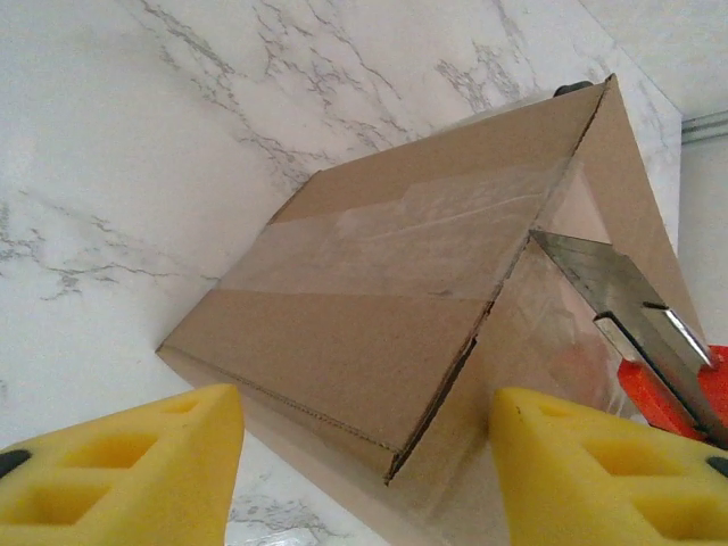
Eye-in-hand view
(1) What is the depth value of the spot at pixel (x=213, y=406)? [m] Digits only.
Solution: 0.080
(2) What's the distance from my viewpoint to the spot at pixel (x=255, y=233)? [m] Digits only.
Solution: 0.236
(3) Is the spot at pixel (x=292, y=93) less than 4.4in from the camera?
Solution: No.
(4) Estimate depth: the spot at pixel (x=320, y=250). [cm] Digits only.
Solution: 16.7
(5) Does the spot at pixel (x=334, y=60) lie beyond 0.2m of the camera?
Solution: Yes.
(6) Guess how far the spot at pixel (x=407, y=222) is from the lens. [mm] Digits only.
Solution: 139
